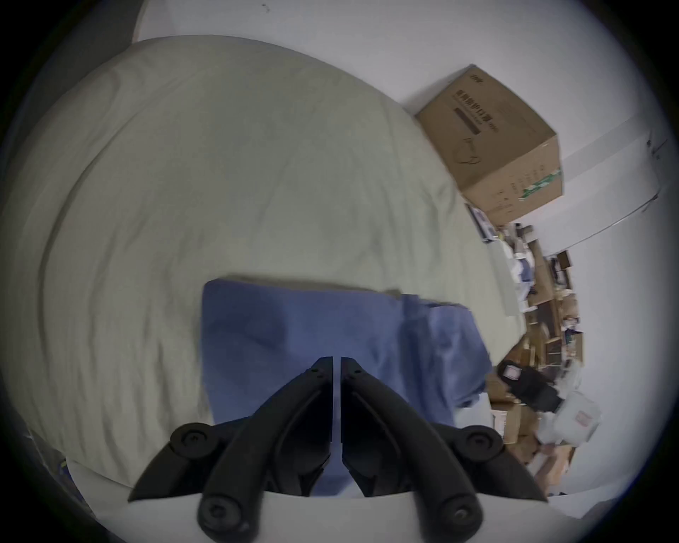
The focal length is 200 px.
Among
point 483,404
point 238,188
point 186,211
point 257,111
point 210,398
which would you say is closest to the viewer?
point 210,398

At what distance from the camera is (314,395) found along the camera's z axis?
0.236 ft

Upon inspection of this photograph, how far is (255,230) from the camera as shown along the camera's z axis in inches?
7.23

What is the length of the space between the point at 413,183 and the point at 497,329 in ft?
1.530

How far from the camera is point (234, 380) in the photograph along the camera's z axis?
126 millimetres

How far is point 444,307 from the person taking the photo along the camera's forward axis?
0.898 feet

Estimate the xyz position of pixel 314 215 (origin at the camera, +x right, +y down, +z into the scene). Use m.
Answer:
(-0.030, -0.067, 0.228)

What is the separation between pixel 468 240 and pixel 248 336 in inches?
22.80

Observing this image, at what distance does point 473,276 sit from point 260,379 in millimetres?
496

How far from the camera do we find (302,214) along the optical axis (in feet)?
0.719

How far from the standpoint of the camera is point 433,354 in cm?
22.9

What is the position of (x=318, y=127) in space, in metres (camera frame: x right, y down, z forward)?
(-0.039, -0.258, 0.298)

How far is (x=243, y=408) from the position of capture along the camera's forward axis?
0.121 meters

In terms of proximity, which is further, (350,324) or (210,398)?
(350,324)

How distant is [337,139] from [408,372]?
15.14 inches

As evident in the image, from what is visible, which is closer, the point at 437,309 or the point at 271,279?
the point at 271,279

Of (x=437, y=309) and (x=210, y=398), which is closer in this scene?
(x=210, y=398)

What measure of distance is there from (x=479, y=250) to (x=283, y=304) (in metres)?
0.620

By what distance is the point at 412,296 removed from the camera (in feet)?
0.871

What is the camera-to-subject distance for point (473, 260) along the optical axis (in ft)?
1.538

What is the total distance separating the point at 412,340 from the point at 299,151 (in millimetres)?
300

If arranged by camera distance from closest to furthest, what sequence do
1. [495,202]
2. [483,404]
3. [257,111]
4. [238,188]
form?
[238,188], [257,111], [483,404], [495,202]

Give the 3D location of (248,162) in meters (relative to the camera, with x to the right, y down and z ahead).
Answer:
(-0.109, -0.133, 0.203)
